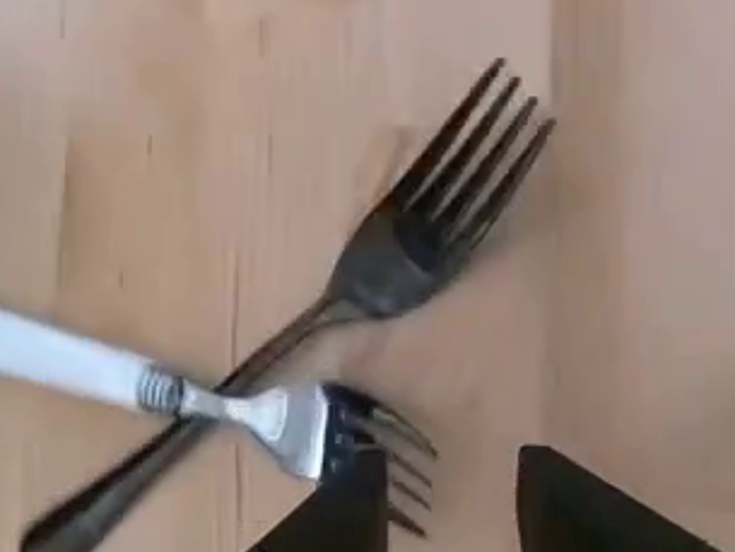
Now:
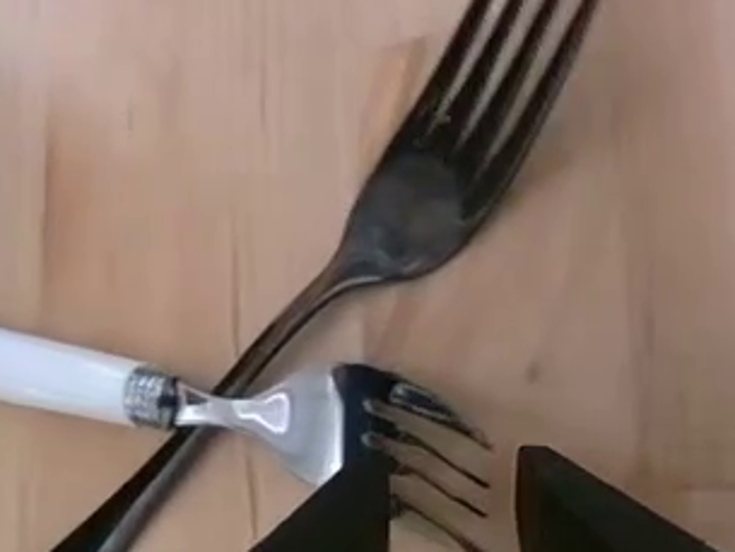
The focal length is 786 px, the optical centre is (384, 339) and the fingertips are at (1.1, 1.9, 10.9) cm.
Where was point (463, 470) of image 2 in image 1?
[413, 470]
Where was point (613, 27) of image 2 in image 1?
[552, 160]
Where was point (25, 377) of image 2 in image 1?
[39, 360]
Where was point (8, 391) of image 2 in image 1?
[20, 370]
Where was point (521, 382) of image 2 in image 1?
[463, 408]
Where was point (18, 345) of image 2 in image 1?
[34, 332]
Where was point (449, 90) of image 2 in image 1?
[427, 178]
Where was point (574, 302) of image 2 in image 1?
[507, 351]
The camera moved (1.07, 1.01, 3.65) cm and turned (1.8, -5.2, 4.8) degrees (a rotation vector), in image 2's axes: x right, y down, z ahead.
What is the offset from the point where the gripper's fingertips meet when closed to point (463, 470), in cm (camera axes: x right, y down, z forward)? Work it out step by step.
In image 1: (413, 470)
Lens distortion: small
Corrected for the turn = (413, 470) rotated by (-1.8, 5.2, -4.8) degrees = (497, 491)
Disparity in x = 497 − 463 = 34 px
Pixels from centre = 497 − 384 = 113 px
Depth = (focal length × move right − pixels from centre × move ahead) ÷ disparity = (786 × 1.07 − 113 × 3.65) ÷ 34 = (841.02 − 412.45) ÷ 34 = 428.57 ÷ 34 = 12.6 cm
Right of the camera = (x − centre x) × depth ÷ focal length = (463 − 384) × 12.6 ÷ 786 = 1.3 cm
Down from the camera = (y − centre y) × depth ÷ focal length = (470 − 339) × 12.6 ÷ 786 = 2.1 cm
From the fingertips = (right, down, depth) − fingertips = (1.3, 2.1, 12.6) − (1.1, 1.9, 10.9) = (0.2, 0.2, 1.7) cm
Is that point where the fingertips would close? maybe
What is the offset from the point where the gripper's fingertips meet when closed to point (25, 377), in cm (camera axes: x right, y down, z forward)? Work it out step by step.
In image 1: (39, 360)
Lens distortion: small
Corrected for the turn = (39, 360) rotated by (-1.8, 5.2, -4.8) degrees = (124, 409)
Disparity in x = 124 − 25 = 99 px
Pixels from centre = 124 − 384 = -260 px
Depth = (focal length × move right − pixels from centre × move ahead) ÷ disparity = (786 × 1.07 − (-260) × 3.65) ÷ 99 = (841.02 − (-949)) ÷ 99 = 1790.02 ÷ 99 = 18.1 cm
Right of the camera = (x − centre x) × depth ÷ focal length = (25 − 384) × 18.1 ÷ 786 = -8.3 cm
Down from the camera = (y − centre y) × depth ÷ focal length = (377 − 339) × 18.1 ÷ 786 = 0.9 cm
From the fingertips = (right, down, depth) − fingertips = (-8.3, 0.9, 18.1) − (1.1, 1.9, 10.9) = (-9.4, -1.0, 7.2) cm
Is that point where the fingertips would close? no
